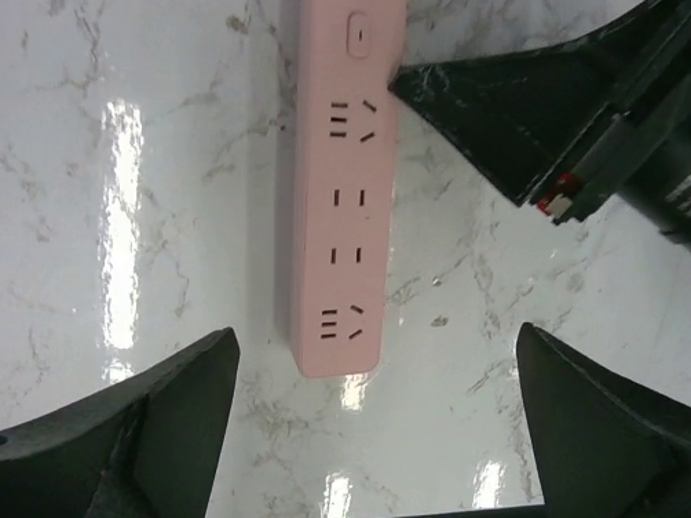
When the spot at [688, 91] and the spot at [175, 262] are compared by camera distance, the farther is the spot at [175, 262].
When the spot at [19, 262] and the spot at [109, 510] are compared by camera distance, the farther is the spot at [19, 262].
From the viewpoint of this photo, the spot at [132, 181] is 10.2 in away.
